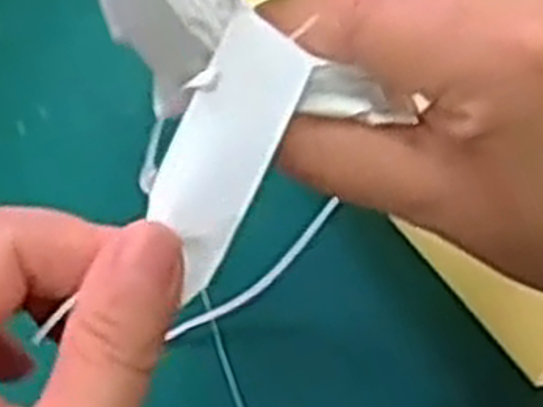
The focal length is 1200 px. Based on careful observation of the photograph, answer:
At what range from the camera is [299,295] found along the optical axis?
1.325 feet

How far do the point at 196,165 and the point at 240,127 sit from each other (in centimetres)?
1.3

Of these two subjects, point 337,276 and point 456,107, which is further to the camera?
point 337,276

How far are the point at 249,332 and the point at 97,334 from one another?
16.8 centimetres

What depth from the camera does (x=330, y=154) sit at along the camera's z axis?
272 millimetres

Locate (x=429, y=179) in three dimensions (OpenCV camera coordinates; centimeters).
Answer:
(3.4, -0.5, 26.6)

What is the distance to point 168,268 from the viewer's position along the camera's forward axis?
243mm

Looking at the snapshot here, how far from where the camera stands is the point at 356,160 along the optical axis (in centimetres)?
27.1

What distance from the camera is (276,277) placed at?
0.404 m

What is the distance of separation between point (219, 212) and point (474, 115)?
0.055m

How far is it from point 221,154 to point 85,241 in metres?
0.035

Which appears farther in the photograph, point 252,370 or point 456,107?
point 252,370

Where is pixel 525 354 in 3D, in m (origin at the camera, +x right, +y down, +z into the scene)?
(0.077, 0.046, 0.384)

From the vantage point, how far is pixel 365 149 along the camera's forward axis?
270 millimetres

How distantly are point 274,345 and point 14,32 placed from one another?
0.144 meters

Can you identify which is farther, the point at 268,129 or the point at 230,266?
the point at 230,266

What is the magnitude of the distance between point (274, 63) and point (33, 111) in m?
0.176

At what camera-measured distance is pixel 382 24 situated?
0.255m

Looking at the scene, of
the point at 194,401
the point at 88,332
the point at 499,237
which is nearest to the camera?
the point at 88,332

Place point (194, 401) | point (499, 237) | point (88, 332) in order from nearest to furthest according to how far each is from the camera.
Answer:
point (88, 332)
point (499, 237)
point (194, 401)

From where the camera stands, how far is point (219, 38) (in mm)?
256

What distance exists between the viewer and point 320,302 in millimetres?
404

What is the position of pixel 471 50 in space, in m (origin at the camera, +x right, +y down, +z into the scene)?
(0.039, -0.030, 0.244)
